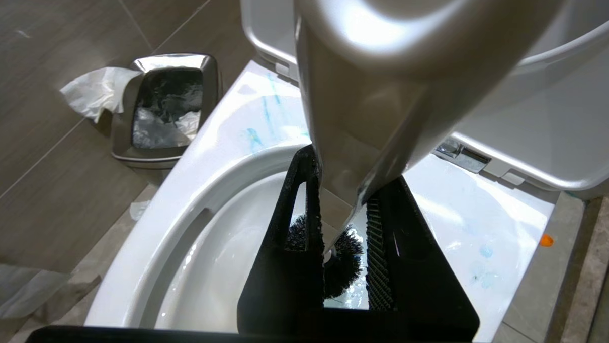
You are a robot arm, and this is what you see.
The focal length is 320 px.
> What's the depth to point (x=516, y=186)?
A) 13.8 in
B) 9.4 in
A
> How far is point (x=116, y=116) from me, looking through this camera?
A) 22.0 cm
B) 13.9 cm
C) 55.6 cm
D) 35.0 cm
C
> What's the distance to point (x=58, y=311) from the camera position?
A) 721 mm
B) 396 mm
A
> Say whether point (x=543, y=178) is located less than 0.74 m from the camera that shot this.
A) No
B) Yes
B
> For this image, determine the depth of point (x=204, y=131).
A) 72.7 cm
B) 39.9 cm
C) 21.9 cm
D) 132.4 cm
B
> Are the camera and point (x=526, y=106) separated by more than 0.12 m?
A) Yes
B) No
A
